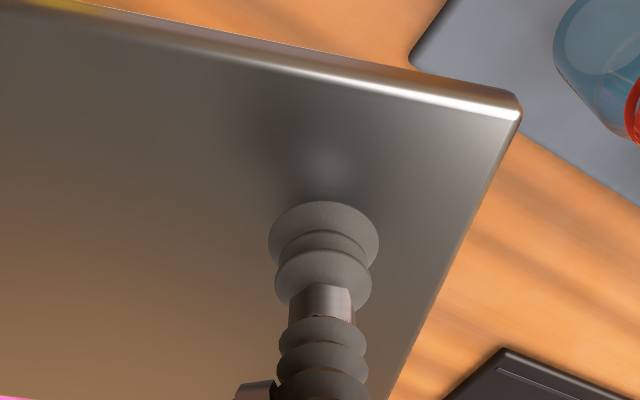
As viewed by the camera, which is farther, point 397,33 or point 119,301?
point 397,33

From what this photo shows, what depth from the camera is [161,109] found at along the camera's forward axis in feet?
0.34

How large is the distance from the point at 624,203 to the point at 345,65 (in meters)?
0.27

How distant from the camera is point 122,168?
0.366 feet

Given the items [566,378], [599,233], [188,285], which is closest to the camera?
[188,285]

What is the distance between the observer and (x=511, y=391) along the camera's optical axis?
1.315 feet

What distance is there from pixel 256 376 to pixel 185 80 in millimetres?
88

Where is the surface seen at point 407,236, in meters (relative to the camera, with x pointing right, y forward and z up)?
(0.019, 0.121, -0.008)

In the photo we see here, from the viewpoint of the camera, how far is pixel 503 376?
1.281 feet

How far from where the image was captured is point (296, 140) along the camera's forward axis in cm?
10.7

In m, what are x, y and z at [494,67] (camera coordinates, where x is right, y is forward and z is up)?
(0.082, 0.257, 0.062)

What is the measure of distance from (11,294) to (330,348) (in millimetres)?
88

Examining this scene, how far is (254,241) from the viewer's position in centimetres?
12.3

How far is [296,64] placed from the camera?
99 millimetres

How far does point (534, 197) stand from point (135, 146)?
0.837 feet

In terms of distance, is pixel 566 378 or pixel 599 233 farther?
pixel 566 378

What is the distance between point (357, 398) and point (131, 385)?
92 mm

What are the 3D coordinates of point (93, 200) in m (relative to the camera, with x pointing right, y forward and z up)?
(-0.048, 0.116, 0.000)

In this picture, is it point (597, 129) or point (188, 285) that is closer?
point (188, 285)

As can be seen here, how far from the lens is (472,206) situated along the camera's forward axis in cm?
11.6

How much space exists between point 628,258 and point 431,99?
0.29 meters

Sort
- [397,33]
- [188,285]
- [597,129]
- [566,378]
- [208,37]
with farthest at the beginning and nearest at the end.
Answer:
1. [566,378]
2. [597,129]
3. [397,33]
4. [188,285]
5. [208,37]

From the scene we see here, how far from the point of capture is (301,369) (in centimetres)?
9.1
